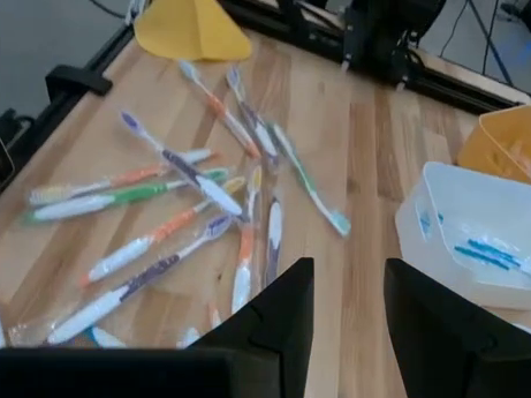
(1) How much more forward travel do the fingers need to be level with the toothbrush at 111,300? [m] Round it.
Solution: 0.15 metres.
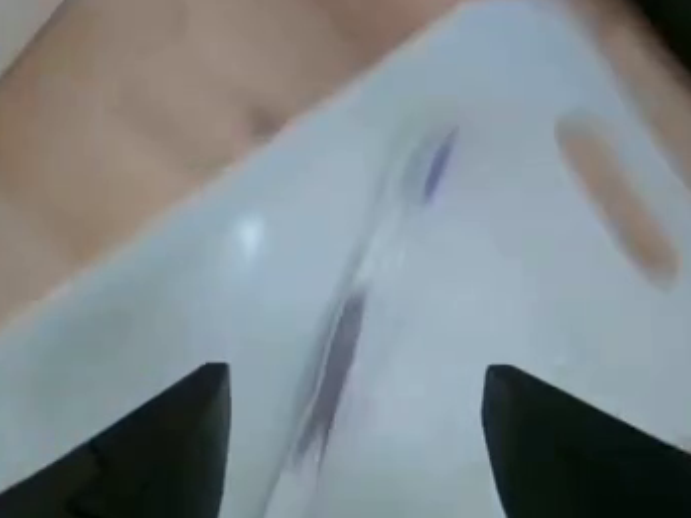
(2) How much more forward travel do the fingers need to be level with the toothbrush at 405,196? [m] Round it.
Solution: 0.14 metres.
